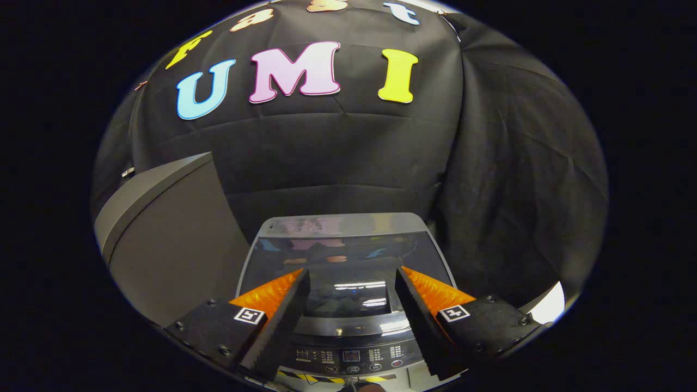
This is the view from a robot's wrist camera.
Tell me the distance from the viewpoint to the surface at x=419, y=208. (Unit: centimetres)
88.1 cm, roughly.
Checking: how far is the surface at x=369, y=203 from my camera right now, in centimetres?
Depth: 81.7 cm.
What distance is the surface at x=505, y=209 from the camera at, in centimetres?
That's 50.4 cm.
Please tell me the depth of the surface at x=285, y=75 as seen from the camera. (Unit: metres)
About 0.451 m.
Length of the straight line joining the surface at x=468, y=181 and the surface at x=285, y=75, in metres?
Approximately 0.898 m.
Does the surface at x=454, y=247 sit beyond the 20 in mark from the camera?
yes
